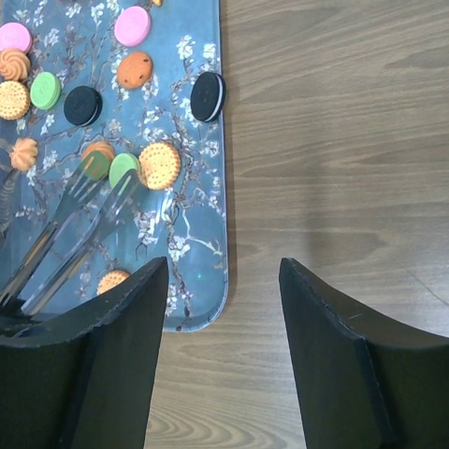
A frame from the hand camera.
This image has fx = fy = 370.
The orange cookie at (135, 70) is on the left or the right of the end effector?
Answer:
left
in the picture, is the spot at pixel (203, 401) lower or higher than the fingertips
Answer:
lower
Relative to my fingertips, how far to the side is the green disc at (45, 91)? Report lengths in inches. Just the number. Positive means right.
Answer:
-8.4
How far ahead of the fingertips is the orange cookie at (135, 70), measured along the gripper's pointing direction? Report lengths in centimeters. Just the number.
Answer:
29.8
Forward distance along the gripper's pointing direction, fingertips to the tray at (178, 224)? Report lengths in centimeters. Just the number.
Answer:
15.4
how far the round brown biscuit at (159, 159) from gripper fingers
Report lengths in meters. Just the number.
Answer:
0.244
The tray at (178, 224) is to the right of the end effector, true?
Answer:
no
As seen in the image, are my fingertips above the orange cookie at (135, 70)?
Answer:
no
